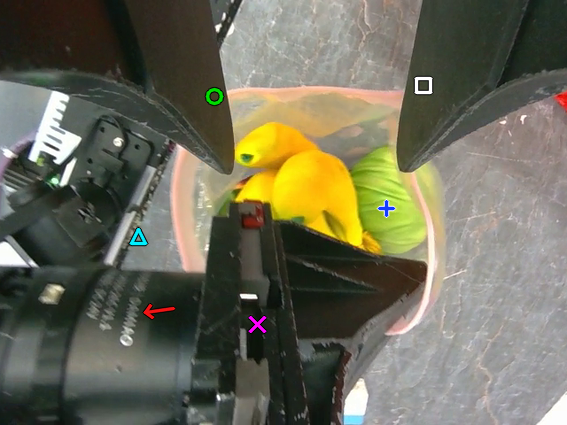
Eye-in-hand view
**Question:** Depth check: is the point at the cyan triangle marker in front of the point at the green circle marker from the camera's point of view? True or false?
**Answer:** False.

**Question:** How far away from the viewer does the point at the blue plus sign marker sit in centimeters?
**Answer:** 33.7 centimetres.

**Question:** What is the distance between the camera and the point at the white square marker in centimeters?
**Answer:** 10.9 centimetres.

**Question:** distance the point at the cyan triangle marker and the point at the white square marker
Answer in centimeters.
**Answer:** 44.5 centimetres.

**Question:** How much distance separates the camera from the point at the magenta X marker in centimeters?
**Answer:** 11.5 centimetres.

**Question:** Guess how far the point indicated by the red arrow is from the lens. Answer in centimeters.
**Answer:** 10.9 centimetres.

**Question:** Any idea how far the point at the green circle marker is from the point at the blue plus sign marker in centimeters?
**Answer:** 24.7 centimetres.

